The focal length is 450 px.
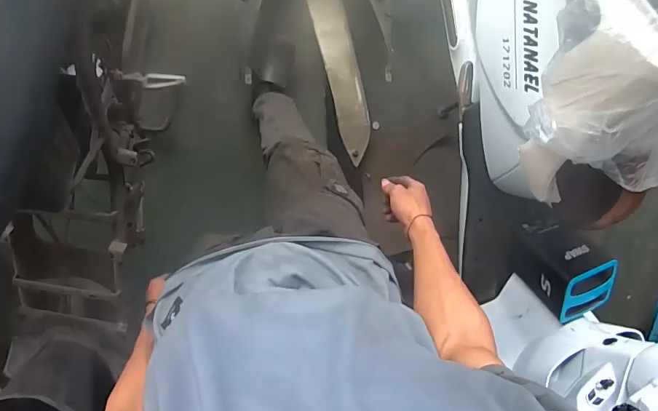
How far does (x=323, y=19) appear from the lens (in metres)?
1.301

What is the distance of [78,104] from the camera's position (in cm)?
77.4

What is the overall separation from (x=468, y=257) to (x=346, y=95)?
62.0 cm

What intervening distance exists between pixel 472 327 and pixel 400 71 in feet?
3.627

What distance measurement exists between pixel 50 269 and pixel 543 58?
4.479 feet

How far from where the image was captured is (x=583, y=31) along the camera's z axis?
0.562 meters

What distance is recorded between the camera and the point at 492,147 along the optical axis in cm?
106.7

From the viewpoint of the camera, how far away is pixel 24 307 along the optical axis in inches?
40.56

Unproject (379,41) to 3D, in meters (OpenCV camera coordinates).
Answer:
(0.171, -0.515, 1.365)

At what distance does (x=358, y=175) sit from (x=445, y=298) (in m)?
0.941

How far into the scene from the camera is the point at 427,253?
2.053ft

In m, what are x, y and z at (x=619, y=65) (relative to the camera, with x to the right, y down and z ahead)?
(0.427, -0.178, 0.524)

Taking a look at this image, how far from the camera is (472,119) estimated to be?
1045 millimetres

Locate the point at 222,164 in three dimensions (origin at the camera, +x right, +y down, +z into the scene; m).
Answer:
(-0.310, -0.119, 1.282)

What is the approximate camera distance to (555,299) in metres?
1.058

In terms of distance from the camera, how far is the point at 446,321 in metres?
0.505

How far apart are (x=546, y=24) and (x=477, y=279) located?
0.790 m
